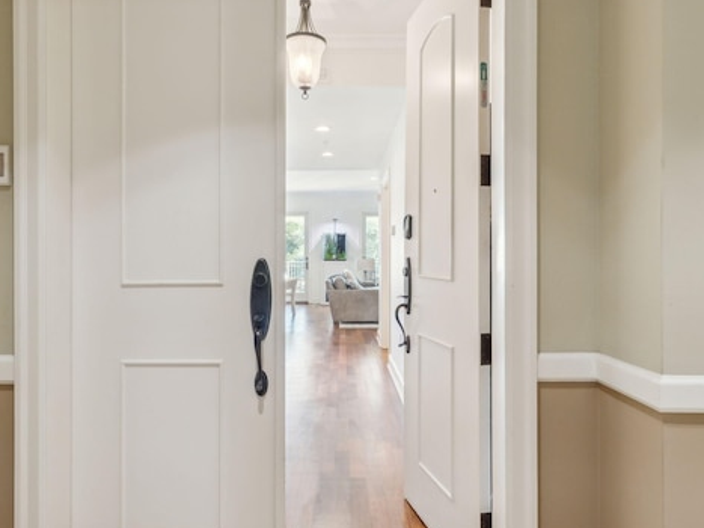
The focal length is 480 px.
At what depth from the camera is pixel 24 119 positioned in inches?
59.2

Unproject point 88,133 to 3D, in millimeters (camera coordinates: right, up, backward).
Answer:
(-873, 433, -1604)

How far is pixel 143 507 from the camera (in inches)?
64.0

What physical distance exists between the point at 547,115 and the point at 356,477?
2173mm

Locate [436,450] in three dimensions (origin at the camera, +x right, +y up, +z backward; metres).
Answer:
(0.36, -0.80, -2.08)

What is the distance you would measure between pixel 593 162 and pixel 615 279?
378 millimetres

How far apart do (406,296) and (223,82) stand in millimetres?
1267

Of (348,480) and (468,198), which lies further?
(348,480)

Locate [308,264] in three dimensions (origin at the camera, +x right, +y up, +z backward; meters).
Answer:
(-1.17, -0.02, -13.01)

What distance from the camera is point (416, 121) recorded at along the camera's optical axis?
2359 mm

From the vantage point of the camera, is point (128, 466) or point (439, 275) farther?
point (439, 275)

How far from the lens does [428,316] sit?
215cm

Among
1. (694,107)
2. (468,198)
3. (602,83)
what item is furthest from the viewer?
(468,198)

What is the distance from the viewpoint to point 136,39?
1600 mm

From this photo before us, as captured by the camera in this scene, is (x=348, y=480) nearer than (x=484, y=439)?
No

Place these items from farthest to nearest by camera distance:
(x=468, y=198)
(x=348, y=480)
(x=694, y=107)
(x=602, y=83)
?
(x=348, y=480), (x=468, y=198), (x=602, y=83), (x=694, y=107)

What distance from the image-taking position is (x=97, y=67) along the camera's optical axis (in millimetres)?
1597

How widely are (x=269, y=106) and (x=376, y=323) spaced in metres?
7.54

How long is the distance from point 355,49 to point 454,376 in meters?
2.94

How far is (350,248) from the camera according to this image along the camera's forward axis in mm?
12871

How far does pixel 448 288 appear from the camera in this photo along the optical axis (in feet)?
6.38

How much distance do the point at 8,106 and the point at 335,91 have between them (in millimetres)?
3147

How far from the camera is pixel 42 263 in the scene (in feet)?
5.04
